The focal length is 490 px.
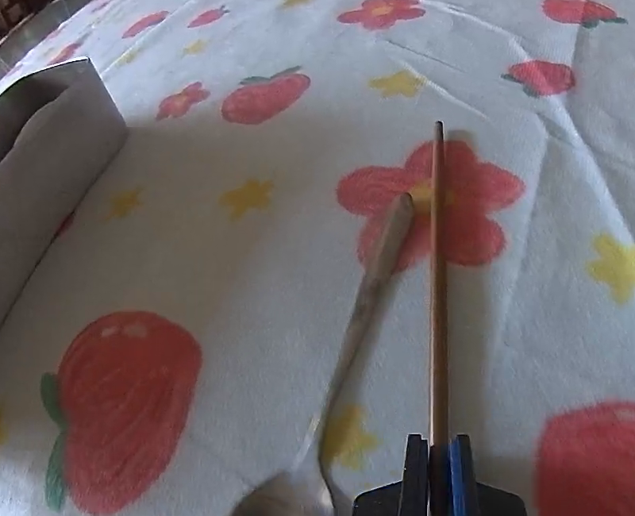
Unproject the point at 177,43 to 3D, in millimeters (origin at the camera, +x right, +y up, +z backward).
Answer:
(-120, 172, -357)

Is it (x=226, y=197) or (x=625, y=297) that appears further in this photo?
(x=226, y=197)

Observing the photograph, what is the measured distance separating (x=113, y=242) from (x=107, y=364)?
6.6 centimetres

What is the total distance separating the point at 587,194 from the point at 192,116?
209 mm

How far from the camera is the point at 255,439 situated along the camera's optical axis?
0.140 metres

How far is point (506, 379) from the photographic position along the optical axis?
0.419 ft

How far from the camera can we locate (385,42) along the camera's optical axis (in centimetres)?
26.3

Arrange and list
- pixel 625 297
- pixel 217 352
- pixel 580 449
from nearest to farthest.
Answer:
1. pixel 580 449
2. pixel 625 297
3. pixel 217 352

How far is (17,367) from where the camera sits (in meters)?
0.193

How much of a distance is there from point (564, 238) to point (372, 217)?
2.72 inches

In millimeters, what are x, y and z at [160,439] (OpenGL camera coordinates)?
(-55, -57, -149)

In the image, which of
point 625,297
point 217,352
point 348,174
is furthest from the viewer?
point 348,174

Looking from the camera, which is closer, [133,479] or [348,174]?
[133,479]

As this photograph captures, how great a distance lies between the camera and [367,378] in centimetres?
14.1

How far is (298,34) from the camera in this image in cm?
29.8

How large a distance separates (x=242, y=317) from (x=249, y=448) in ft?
0.154

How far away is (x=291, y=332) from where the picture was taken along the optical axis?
0.159 m

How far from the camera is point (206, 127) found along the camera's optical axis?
9.97 inches

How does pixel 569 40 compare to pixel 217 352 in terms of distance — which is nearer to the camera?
pixel 217 352

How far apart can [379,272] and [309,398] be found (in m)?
0.048

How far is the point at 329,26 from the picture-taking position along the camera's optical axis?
296 mm

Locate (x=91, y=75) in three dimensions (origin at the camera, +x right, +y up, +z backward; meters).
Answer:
(-0.130, 0.103, -0.240)

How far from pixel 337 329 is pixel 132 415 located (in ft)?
0.261
